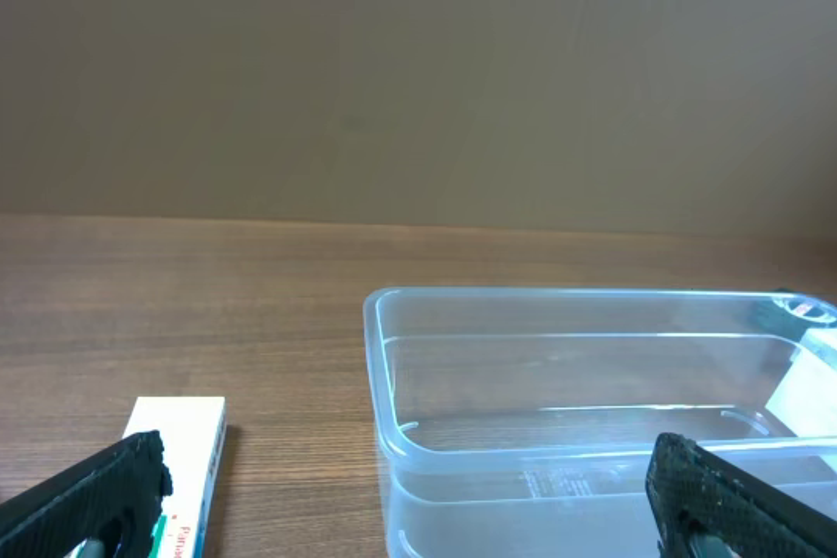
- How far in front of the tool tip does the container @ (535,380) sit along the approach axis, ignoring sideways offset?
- About 20.9 cm
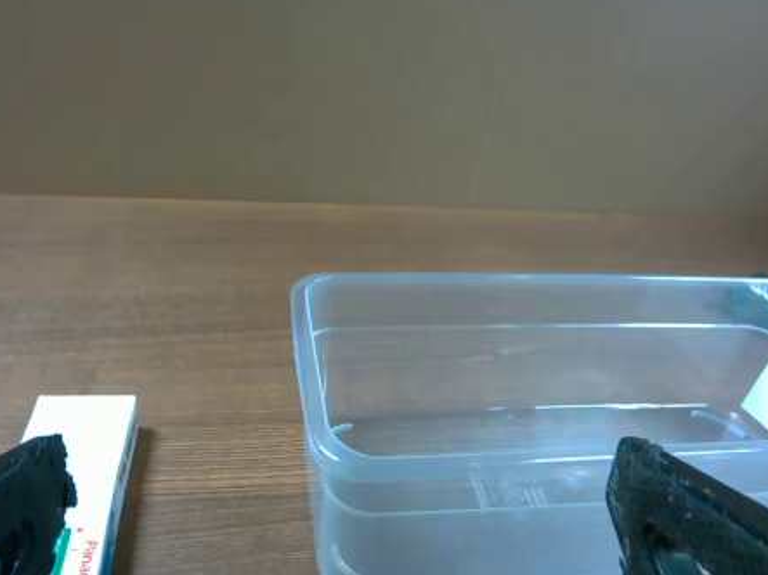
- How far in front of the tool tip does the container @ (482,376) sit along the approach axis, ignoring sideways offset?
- About 20.9 cm
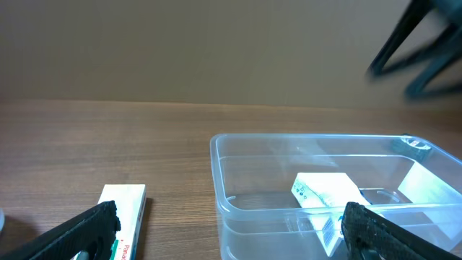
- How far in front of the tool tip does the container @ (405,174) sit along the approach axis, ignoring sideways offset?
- About 22.0 cm
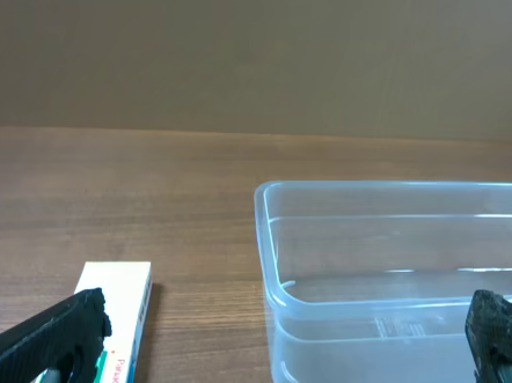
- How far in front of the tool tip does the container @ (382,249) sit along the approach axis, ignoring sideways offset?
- About 20.9 cm
